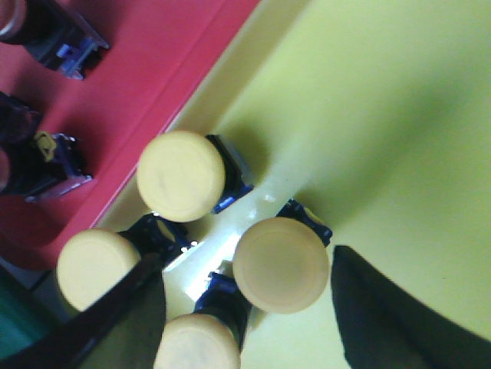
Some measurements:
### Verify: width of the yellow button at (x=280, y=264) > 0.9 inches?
yes

